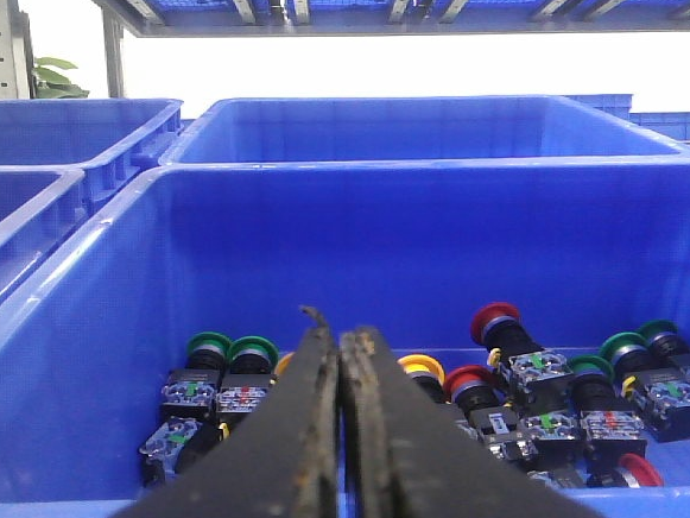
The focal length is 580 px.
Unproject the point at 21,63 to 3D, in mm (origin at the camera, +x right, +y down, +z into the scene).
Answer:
(-714, -432, 1271)

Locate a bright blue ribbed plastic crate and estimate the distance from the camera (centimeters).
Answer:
(63, 332), 26.1 centimeters

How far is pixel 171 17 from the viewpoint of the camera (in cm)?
179.5

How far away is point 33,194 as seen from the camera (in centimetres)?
41.9

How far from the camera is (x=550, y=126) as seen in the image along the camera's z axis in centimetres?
70.6

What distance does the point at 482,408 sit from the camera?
1.257 ft

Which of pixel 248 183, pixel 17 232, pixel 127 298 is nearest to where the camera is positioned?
pixel 17 232

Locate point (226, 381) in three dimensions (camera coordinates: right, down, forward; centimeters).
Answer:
(-8.1, 8.4, 40.1)

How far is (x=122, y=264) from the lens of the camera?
1.096 feet

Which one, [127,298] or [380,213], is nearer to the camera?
[127,298]

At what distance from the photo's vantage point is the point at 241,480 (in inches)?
2.49

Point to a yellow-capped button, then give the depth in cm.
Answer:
[422, 368], 37.2 cm

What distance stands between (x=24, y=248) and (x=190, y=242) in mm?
125

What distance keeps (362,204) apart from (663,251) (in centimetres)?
23.6

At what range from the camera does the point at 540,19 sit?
188.4 cm

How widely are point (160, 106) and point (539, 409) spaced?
0.56m

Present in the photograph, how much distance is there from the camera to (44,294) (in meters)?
0.25

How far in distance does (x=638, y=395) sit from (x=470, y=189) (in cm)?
18.1

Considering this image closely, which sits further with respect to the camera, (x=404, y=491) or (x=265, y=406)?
(x=265, y=406)
